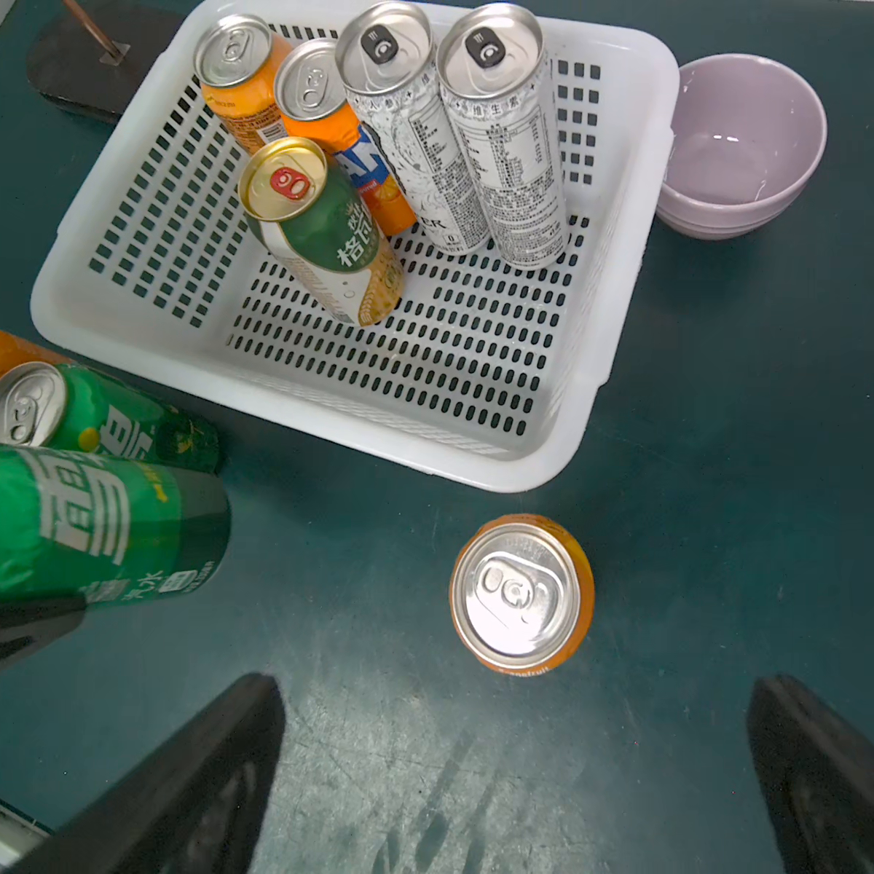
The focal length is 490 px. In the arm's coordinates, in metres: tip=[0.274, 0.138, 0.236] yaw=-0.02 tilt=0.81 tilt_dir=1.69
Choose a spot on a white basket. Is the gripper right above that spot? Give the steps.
White basket: at (459, 390)
Spot straight below the gripper: (544, 657)
Error right in the picture ≈ -0.067 m
Error up in the picture ≈ 0.160 m
Picture right, in the arm's axes = (cos(yaw), sin(yaw)) = (cos(-0.02), sin(-0.02)) = (1.000, -0.020)
Picture up, in the arm's axes = (-sin(yaw), cos(yaw)) = (0.020, 1.000)
Move = error right × picture right + error up × picture up = -0.067 × (1.000, -0.020) + 0.160 × (0.020, 1.000) = (-0.064, 0.161) m
Goal = tip + move = (0.274, 0.138) + (-0.064, 0.161) = (0.210, 0.299) m
Distance to move = √((-0.064)² + 0.161²) = 0.173 m
Lined up (within 0.02 m)? 0.173 ≥ 0.02, so no
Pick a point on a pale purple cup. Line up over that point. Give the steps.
Pale purple cup: at (750, 116)
Spot straight below the gripper: (544, 657)
Error right in the picture ≈ 0.146 m
Error up in the picture ≈ 0.326 m
Picture right, in the arm's axes = (cos(yaw), sin(yaw)) = (cos(-0.02), sin(-0.02)) = (1.000, -0.020)
Picture up, in the arm's axes = (-sin(yaw), cos(yaw)) = (0.020, 1.000)
Move = error right × picture right + error up × picture up = 0.146 × (1.000, -0.020) + 0.326 × (0.020, 1.000) = (0.153, 0.323) m
Goal = tip + move = (0.274, 0.138) + (0.153, 0.323) = (0.427, 0.461) m
Distance to move = √(0.153² + 0.323²) = 0.357 m
Lined up to begin with (within 0.02 m)? 0.357 ≥ 0.02, so no
